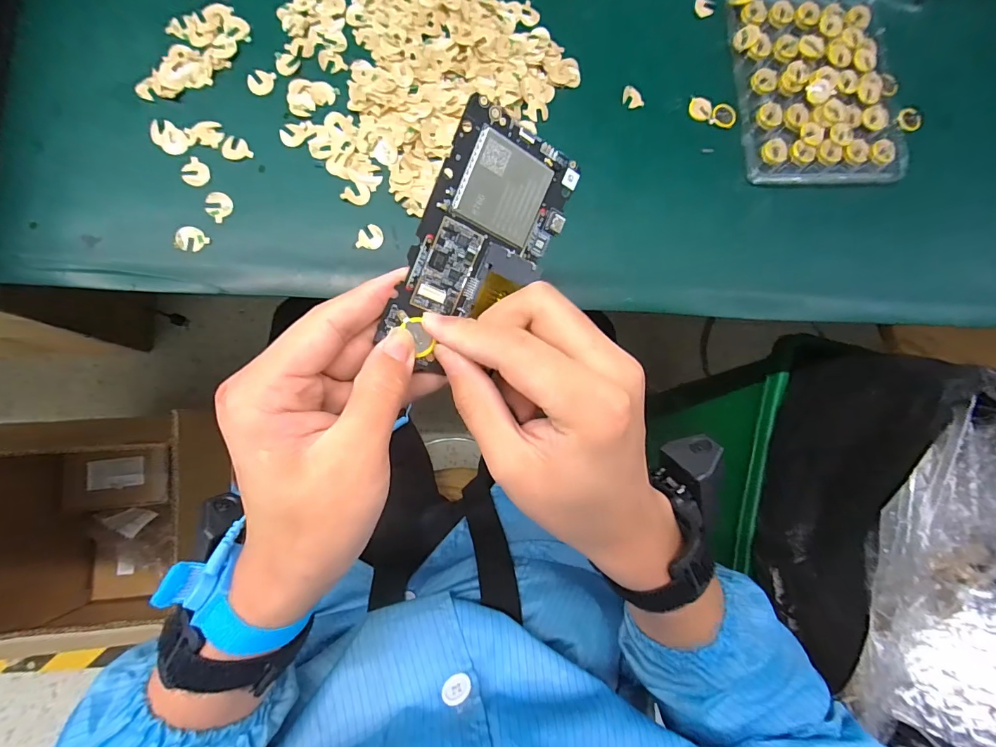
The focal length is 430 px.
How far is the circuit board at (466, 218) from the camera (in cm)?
21.1
